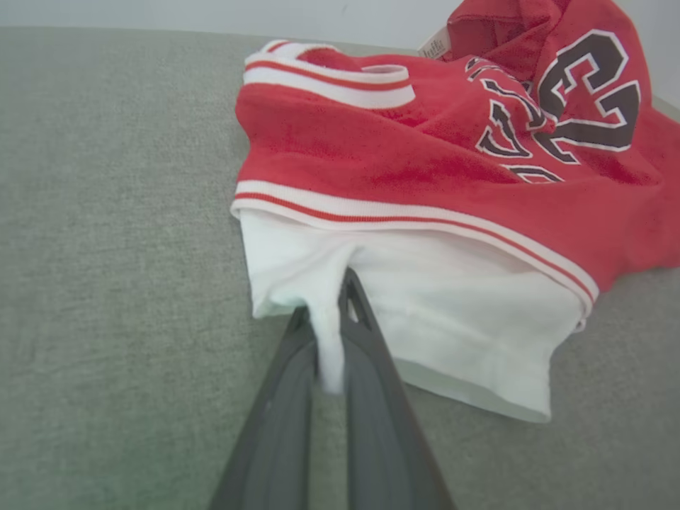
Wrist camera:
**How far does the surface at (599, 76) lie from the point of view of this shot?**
0.234 m

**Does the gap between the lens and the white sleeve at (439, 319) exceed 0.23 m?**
no

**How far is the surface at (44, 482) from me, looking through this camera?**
0.083 m

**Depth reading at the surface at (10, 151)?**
0.147 m

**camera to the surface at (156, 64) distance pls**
0.227 m

